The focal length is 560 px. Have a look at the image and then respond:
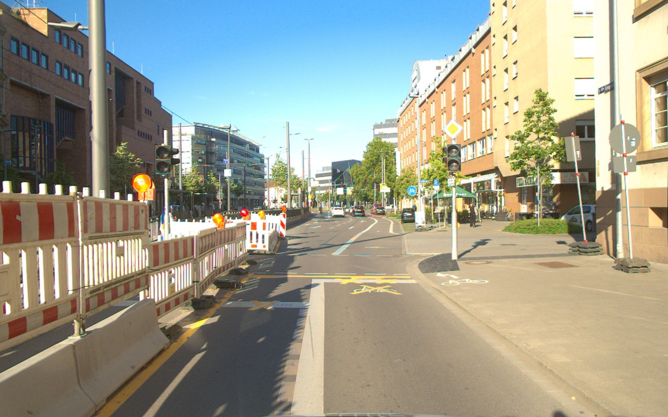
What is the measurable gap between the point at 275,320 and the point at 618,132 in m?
7.99

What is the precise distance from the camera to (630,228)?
13524 mm

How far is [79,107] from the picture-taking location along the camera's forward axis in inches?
2547

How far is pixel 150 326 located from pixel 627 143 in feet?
32.0

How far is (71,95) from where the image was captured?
206 ft

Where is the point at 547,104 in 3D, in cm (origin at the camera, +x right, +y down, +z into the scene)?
(1170, -543, 3161)

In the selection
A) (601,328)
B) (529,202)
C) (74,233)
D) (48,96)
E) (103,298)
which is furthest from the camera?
(48,96)

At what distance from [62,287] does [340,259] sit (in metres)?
12.7

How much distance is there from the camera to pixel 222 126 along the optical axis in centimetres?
2542

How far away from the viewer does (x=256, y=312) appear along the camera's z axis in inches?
322

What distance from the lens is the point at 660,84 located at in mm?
12841

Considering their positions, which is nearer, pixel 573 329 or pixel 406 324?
pixel 573 329

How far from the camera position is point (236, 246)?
1267 centimetres

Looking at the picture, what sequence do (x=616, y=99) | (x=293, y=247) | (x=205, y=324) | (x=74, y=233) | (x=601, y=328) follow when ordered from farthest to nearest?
(x=293, y=247) → (x=616, y=99) → (x=205, y=324) → (x=601, y=328) → (x=74, y=233)

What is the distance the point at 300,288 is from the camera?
34.6ft

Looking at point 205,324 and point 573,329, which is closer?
point 573,329

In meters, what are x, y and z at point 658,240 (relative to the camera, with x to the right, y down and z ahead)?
(7.00, 0.75, 12.32)

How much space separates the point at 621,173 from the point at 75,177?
6543 cm

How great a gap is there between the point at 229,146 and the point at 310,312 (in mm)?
18427

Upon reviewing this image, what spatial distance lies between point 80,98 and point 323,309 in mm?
65211

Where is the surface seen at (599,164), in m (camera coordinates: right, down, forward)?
(6.95, -1.03, 15.05)

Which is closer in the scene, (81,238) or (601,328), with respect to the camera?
(81,238)

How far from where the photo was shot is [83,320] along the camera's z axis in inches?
171
